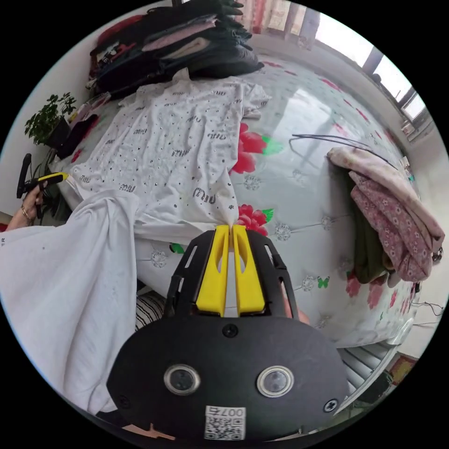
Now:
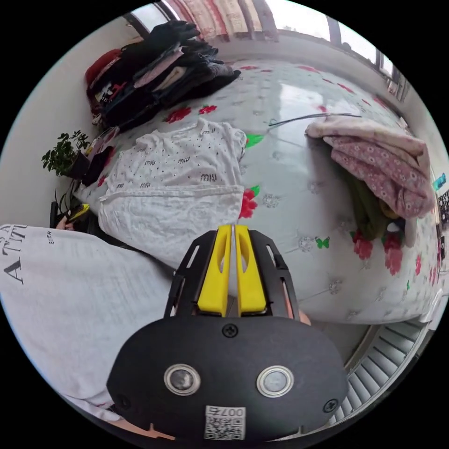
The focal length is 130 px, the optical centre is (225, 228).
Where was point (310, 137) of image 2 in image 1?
[331, 163]
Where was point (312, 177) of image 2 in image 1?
[327, 211]
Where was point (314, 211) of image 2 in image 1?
[322, 248]
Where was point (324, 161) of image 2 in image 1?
[339, 193]
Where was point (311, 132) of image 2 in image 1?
[335, 159]
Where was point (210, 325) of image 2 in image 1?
on the gripper
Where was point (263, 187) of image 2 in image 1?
[276, 212]
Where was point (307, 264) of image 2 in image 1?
[304, 303]
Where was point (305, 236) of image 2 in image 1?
[309, 275]
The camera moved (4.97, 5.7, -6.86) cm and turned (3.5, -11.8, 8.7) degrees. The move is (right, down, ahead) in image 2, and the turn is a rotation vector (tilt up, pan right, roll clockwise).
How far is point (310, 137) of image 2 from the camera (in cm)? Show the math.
In image 1: (331, 163)
Lens distortion: too large to triangulate
Depth by eye ≈ 27.9 cm
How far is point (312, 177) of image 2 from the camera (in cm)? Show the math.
In image 1: (327, 211)
Lens distortion: too large to triangulate
Depth by eye ≈ 25.7 cm
